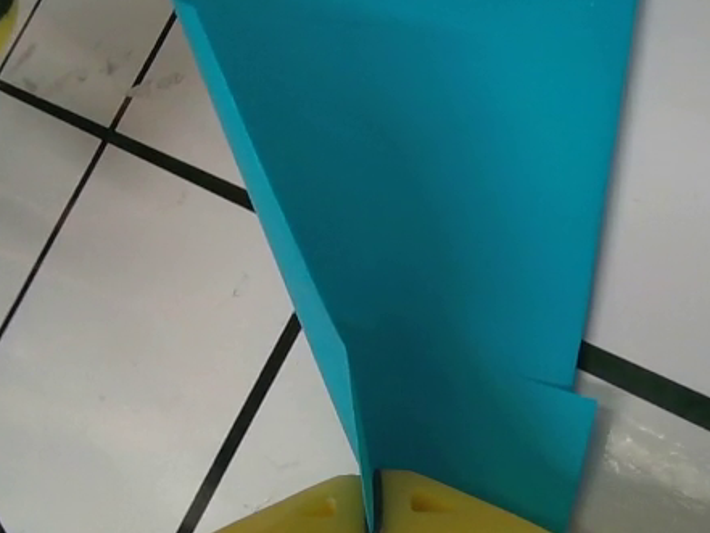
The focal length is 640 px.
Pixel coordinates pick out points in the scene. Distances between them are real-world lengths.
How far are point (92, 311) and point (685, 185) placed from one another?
0.138 m

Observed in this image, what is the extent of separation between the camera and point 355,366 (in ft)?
0.359

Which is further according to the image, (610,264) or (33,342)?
(33,342)

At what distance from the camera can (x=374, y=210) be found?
0.387 ft

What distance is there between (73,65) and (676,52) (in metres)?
0.192

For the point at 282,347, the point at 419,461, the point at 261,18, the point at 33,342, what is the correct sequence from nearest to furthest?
the point at 419,461 → the point at 282,347 → the point at 261,18 → the point at 33,342

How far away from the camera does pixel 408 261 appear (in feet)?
0.364

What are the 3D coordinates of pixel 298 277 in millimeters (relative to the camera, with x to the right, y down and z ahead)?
(-11, 2, 123)

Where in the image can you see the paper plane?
(443,157)

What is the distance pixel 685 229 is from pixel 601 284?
1.4cm

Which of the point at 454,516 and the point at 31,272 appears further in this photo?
the point at 31,272

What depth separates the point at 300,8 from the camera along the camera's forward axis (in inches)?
5.79

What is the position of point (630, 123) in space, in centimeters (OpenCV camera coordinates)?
(4.4, -2.3, 10.0)

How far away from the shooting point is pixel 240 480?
0.120 meters

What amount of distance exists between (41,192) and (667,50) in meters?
0.180

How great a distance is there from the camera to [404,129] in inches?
4.72

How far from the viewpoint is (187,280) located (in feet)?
0.483

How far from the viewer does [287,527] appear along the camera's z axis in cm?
7.3
